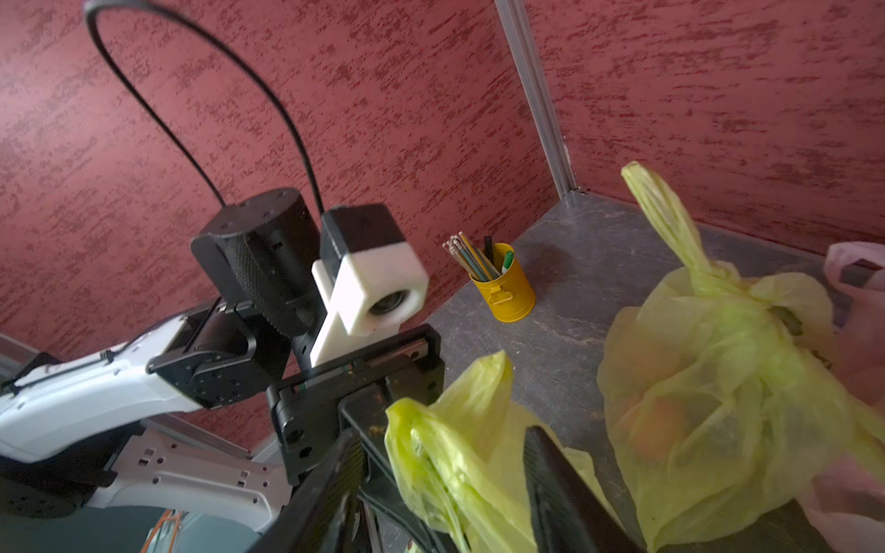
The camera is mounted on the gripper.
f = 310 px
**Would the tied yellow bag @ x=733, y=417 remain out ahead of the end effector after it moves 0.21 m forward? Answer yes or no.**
no

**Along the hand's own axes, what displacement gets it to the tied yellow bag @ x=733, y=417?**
0.24 m right, then 0.12 m down, then 0.11 m forward

